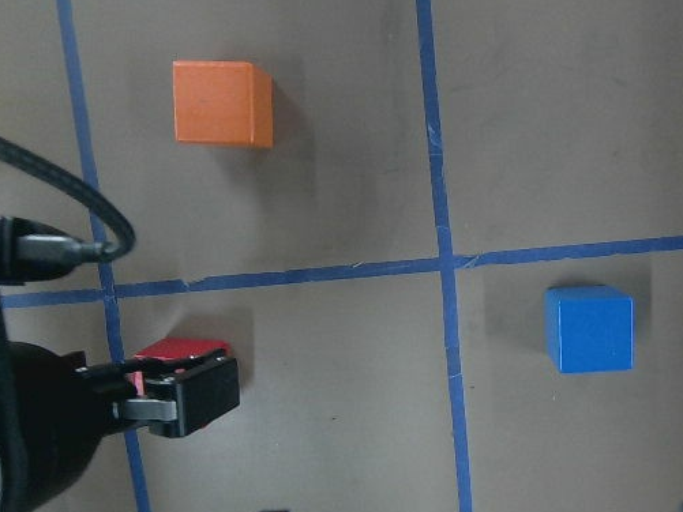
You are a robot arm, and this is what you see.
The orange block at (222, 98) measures 6.1cm across.
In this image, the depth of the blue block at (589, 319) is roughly 41.1cm.
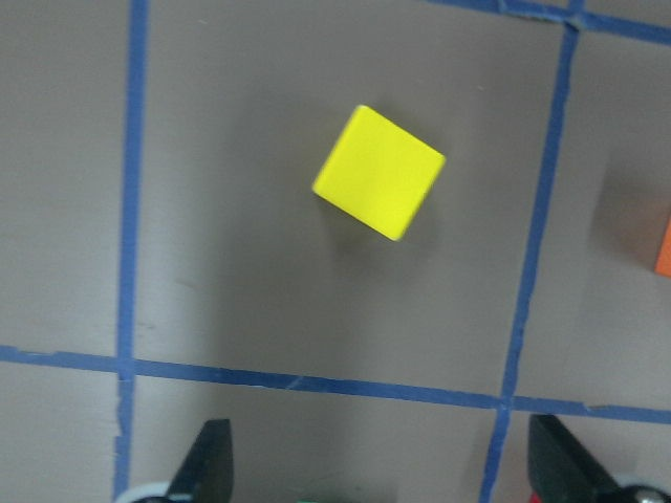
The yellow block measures 5.8cm across.
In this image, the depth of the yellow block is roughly 27.1cm.
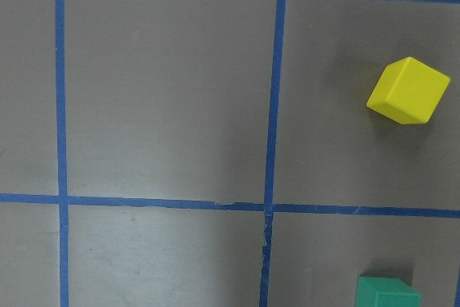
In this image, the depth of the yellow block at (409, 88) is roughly 38.0cm.
